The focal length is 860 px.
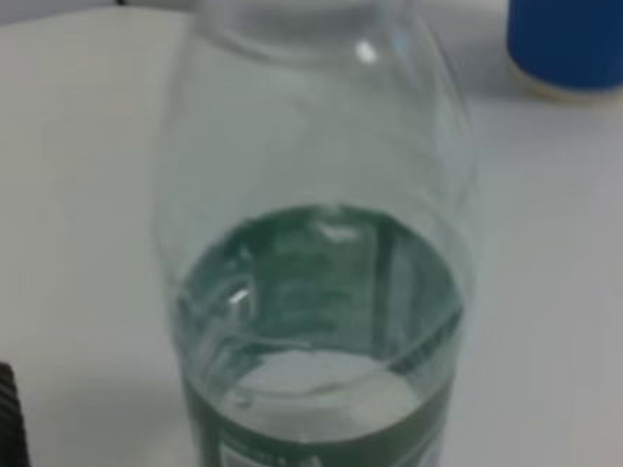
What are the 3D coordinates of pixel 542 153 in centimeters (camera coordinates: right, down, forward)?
(8.6, -3.0, 32.1)

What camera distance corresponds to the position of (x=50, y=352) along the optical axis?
0.780 feet

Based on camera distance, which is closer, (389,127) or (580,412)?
(580,412)

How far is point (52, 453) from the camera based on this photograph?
0.696 ft

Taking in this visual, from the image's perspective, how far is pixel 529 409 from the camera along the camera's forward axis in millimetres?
222

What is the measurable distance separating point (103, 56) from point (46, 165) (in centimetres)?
8.4

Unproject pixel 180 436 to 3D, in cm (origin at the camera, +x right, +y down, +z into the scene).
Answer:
(-3.3, 5.1, 21.8)

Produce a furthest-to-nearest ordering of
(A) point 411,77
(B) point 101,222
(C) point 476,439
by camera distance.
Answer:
(A) point 411,77
(B) point 101,222
(C) point 476,439

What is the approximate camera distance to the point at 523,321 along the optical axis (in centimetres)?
24.9

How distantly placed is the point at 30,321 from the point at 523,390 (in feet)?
0.45

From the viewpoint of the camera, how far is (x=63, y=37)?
0.39m

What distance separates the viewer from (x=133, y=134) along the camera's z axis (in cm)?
32.7

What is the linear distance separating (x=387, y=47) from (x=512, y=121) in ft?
0.21

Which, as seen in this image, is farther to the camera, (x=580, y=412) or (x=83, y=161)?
(x=83, y=161)

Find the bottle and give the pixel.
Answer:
[315, 301]

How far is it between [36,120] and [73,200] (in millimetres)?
56

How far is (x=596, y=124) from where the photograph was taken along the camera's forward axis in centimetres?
33.7

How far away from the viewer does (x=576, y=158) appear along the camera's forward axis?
0.32 m
